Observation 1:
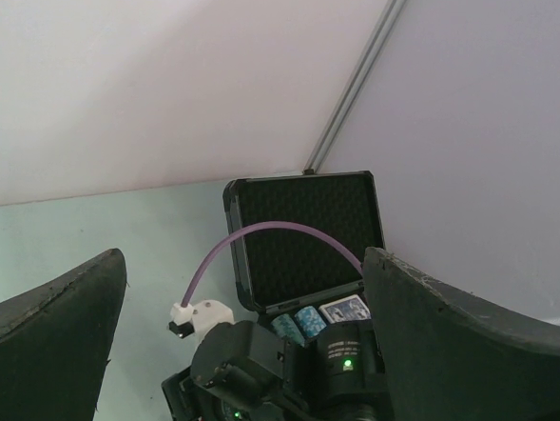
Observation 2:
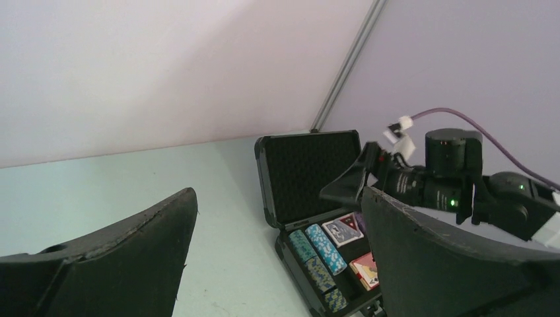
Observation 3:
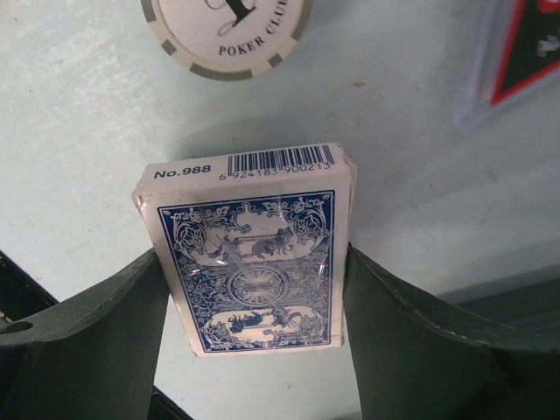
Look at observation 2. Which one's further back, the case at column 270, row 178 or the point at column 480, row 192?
case at column 270, row 178
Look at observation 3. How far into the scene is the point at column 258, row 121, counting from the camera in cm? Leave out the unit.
13.2
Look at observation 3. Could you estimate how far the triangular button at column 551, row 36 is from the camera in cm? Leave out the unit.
11.5
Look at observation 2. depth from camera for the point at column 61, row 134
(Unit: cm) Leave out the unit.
59.5
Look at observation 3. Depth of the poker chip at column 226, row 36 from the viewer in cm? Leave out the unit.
9.0
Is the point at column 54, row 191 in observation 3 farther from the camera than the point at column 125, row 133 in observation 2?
No.
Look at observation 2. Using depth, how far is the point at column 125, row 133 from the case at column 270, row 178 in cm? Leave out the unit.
37.1
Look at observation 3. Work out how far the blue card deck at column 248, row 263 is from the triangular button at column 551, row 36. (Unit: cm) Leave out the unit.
11.5
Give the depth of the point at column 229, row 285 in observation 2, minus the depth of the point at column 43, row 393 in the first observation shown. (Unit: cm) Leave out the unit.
46.7
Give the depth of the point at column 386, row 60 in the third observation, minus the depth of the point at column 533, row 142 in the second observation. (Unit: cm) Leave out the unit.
-51.3
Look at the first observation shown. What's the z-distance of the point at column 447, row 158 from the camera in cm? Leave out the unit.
86.9
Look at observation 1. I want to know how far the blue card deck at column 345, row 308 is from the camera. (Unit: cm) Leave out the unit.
70.3
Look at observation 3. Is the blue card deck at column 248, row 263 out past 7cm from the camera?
Yes.
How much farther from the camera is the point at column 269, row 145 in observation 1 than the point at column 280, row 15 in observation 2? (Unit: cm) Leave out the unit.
27.8
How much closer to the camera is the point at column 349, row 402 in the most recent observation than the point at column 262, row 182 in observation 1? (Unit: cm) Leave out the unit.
42.1
